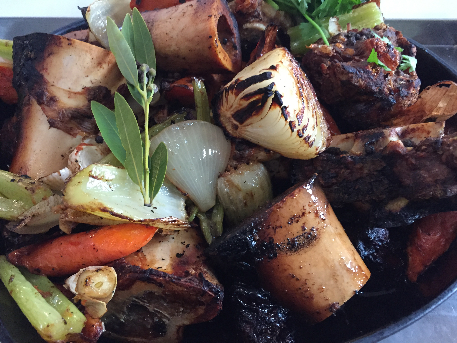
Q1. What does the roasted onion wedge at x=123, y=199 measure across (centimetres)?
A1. Maybe 3.2 centimetres.

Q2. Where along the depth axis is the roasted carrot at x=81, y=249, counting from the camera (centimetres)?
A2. 23.0 centimetres, roughly.

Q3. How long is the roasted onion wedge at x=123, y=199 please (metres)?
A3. close to 0.077 metres

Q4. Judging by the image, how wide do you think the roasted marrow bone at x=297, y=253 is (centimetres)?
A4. Looks like 7.1 centimetres.

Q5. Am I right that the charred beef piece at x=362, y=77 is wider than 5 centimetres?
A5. Yes

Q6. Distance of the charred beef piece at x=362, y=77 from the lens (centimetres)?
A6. Looks like 24.6 centimetres.

